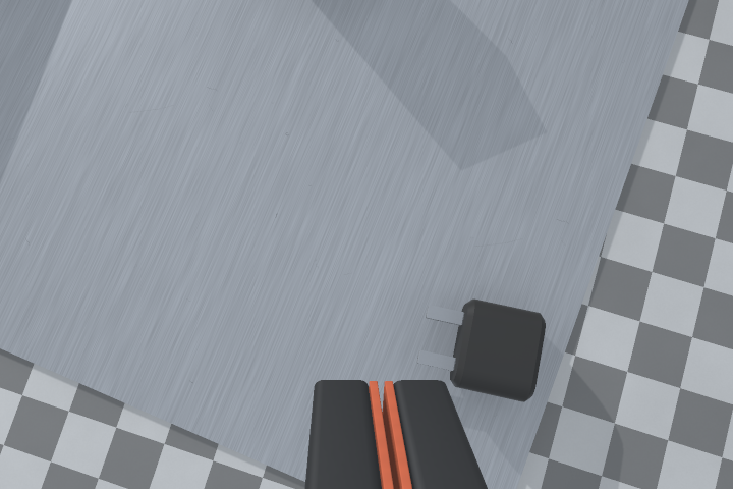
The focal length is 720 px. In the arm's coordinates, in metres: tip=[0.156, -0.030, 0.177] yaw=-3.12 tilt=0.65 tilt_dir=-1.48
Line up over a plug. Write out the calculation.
Plug: pixel (491, 348)
Going straight down, the gripper lands at: (347, 381)
Offset right in the image: about 0.065 m
Offset up in the image: about 0.016 m
Image right, in the arm's axes = (cos(yaw), sin(yaw)) = (cos(-3.12), sin(-3.12)) = (-1.000, -0.022)
Image up, in the arm's axes = (-sin(yaw), cos(yaw)) = (0.022, -1.000)
Move = offset right * image right + offset up * image up = 0.065 * (-1.000, -0.022) + 0.016 * (0.022, -1.000) = (-0.065, -0.017) m
Goal = tip + move = (0.156, -0.030) + (-0.065, -0.017) = (0.091, -0.047) m
Distance to move = sqrt((-0.065)^2 + (-0.017)^2) = 0.067 m
Already lined up (within 0.02 m)? 0.067 >= 0.02, so no
